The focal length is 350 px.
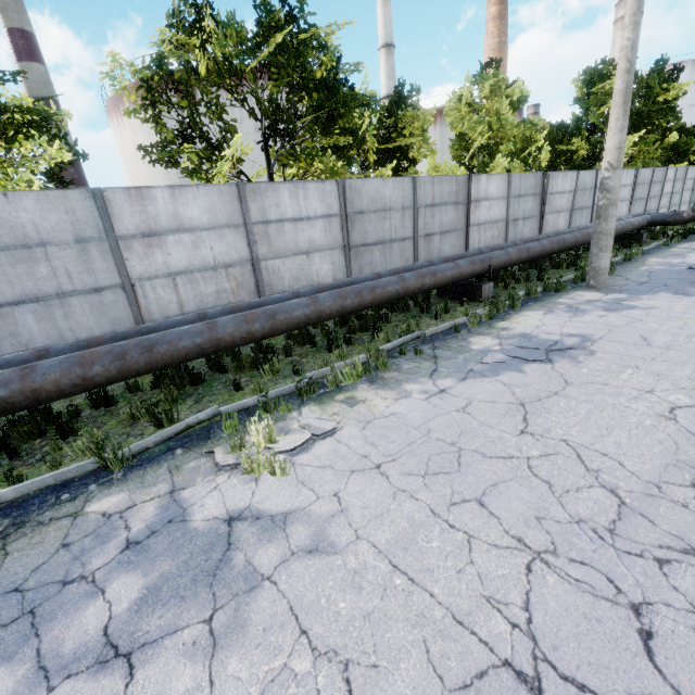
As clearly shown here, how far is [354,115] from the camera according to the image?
35.7 ft

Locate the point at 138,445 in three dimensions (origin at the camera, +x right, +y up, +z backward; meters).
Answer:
(-2.79, -1.31, -4.64)

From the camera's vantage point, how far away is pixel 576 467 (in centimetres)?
359

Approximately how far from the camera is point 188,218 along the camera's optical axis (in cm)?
782

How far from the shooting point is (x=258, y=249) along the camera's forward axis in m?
8.91

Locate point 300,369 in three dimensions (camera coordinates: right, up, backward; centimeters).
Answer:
(-93, -44, -681)

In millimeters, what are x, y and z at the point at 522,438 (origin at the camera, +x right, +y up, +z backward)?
(2080, -1075, -4121)

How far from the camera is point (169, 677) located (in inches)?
88.5

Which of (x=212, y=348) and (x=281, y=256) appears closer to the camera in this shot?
(x=212, y=348)

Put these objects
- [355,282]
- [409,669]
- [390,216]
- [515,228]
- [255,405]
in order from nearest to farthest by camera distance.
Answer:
[409,669]
[255,405]
[355,282]
[390,216]
[515,228]

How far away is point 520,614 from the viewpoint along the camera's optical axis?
2371mm

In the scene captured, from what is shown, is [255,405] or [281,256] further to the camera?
[281,256]

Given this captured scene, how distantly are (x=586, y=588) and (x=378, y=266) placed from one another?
9863mm

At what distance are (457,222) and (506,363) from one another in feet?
28.4

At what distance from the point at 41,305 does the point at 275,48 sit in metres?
8.17

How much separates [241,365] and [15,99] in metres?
9.67

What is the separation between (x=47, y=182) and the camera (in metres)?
11.3

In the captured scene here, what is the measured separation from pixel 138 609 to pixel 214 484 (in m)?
1.34

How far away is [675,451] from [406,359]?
3.92m

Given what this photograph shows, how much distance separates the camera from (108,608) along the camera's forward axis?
8.92 feet

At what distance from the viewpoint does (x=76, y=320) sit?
277 inches

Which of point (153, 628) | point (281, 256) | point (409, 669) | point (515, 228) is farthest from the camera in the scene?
point (515, 228)

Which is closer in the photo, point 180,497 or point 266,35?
point 180,497
